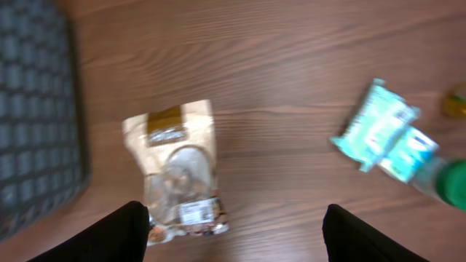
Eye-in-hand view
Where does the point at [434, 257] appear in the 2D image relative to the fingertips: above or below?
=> Below
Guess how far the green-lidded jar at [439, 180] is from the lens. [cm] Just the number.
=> 31.0
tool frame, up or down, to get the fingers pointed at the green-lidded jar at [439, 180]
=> down
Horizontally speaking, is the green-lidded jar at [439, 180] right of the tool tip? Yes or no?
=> Yes
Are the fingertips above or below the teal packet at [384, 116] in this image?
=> Below
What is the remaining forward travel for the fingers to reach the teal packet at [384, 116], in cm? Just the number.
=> 26.0
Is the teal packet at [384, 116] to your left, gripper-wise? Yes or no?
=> No
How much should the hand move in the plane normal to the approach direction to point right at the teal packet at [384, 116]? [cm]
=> right 22.8, then down 6.5
